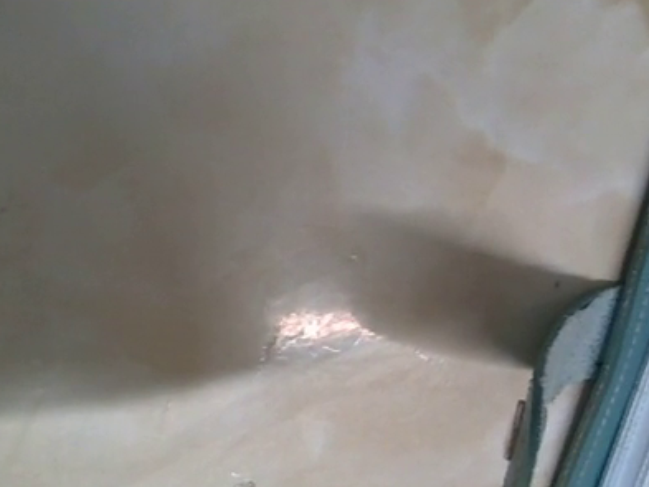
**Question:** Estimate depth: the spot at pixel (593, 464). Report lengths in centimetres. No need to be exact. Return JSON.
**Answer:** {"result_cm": 14}

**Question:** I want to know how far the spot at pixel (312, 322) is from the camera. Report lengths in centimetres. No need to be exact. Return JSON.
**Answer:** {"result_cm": 11}

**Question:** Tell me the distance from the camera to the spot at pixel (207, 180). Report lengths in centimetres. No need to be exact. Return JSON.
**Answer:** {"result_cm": 10}

